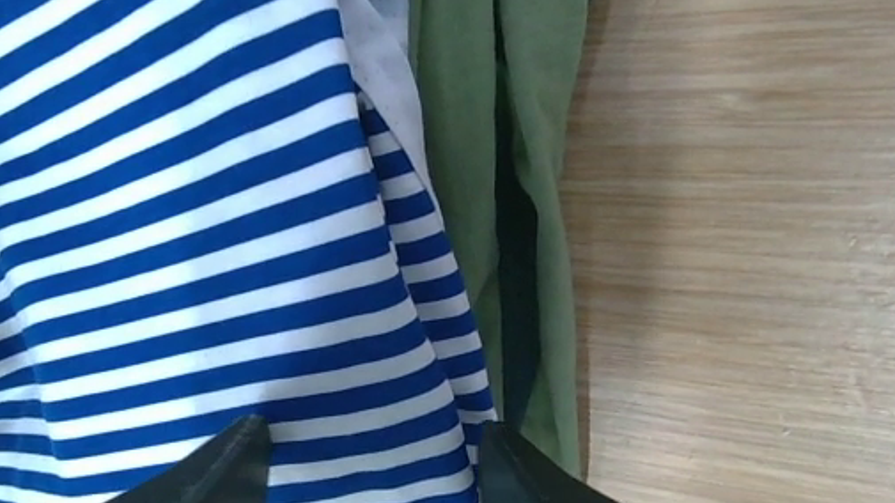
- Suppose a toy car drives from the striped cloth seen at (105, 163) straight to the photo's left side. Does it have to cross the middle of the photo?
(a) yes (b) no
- b
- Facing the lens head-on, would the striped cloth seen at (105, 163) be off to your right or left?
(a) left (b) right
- b
